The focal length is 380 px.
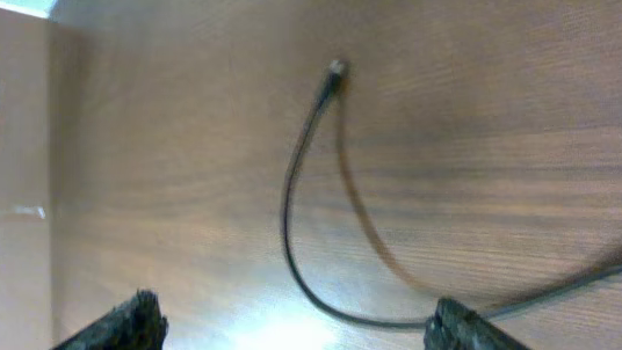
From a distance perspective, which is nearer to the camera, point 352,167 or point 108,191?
point 352,167

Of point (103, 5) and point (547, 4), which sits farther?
point (103, 5)

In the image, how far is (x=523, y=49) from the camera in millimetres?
169

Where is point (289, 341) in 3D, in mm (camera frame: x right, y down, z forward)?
(-16, 119, 269)

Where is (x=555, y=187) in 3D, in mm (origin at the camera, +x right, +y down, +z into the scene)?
(102, 5, 160)

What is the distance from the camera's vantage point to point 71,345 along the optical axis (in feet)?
0.208

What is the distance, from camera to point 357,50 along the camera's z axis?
23.1cm

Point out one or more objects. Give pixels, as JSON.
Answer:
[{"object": "cable", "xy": [288, 201]}]

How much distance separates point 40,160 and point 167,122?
556 mm

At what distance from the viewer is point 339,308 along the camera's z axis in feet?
0.781

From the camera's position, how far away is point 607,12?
0.149 m

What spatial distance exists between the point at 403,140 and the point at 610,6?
3.97 inches

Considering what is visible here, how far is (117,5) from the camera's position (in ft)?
1.674

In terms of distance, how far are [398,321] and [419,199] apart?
6.9 centimetres

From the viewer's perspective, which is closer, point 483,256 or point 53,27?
point 483,256

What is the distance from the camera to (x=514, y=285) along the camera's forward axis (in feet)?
0.558

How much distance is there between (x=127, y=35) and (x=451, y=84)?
45.2 cm

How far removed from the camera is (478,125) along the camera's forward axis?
0.596ft
